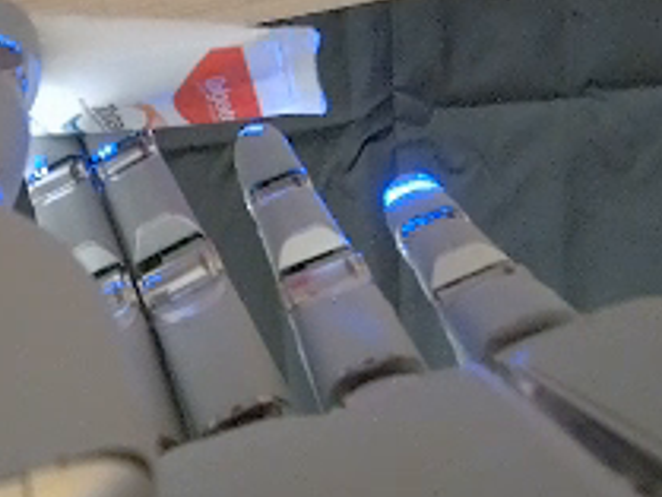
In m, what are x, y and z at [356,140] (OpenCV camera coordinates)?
(0.013, -0.077, 0.590)

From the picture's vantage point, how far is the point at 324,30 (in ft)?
1.896

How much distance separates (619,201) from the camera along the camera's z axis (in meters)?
0.572

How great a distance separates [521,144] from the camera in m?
0.574

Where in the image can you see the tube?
(99, 71)

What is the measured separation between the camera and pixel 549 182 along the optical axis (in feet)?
1.888

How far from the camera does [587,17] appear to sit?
554 mm

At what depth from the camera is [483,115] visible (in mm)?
573

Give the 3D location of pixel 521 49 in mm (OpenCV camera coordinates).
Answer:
(118, -127, 563)

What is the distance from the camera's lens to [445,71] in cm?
57.1

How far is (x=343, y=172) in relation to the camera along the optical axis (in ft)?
1.953

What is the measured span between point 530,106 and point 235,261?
0.238 metres
